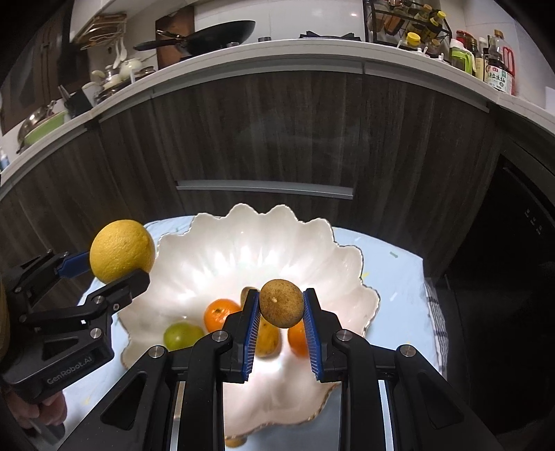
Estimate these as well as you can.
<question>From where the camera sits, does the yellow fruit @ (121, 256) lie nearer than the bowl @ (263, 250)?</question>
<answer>Yep</answer>
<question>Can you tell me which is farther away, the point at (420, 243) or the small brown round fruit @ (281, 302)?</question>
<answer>The point at (420, 243) is deeper.</answer>
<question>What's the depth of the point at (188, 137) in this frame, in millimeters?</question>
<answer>Depth: 534 mm.</answer>
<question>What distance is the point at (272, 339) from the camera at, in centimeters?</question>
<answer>It's 18.9 cm away.</answer>
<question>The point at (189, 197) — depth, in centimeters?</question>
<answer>69.3 cm.</answer>
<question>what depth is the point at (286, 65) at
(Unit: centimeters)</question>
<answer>35.7 cm or so.</answer>
